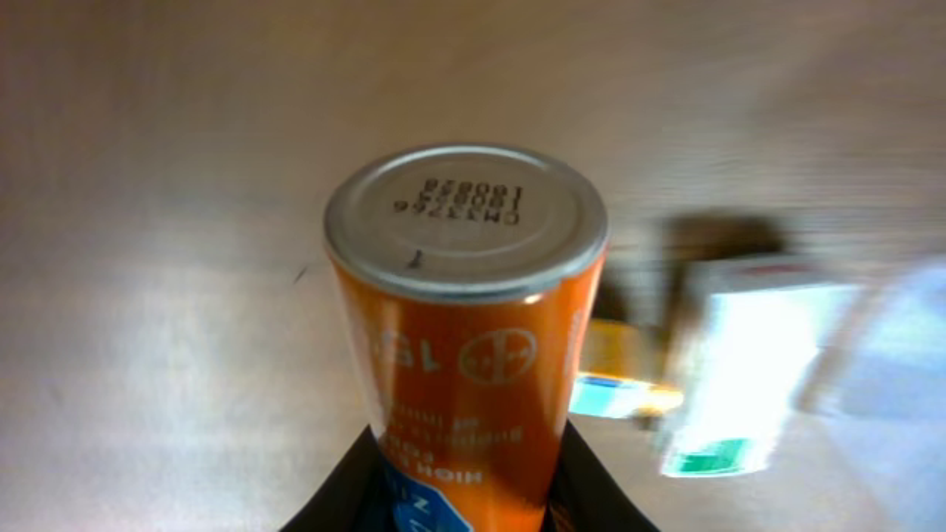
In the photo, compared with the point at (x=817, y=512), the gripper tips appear higher.
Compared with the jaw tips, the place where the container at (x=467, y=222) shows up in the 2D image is higher.
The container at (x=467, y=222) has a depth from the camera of 2.5 inches.
